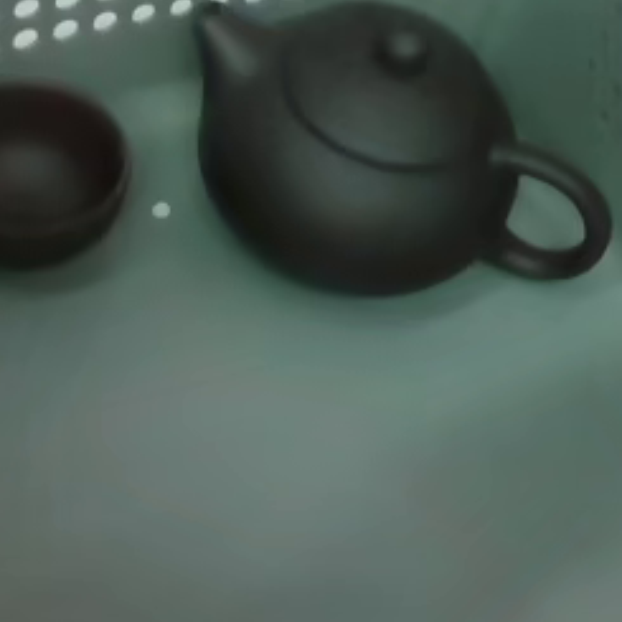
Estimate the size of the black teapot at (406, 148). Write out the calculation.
Physical size ~ 8.3 cm
Endpoints: (201, 148), (534, 148)
Size in pixels = 534 - 201 = 333 px
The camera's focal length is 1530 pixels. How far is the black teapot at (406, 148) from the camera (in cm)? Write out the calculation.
Depth = focal length * physical size / size in pixels = 1530 * 8.3 / 333 = 38.1 cm
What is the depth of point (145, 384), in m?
0.358
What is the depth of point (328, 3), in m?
0.419
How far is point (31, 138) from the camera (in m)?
0.380
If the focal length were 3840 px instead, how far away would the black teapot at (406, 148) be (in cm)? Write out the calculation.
Depth = focal length * physical size / size in pixels = 3840 * 8.3 / 333 = 95.7 cm
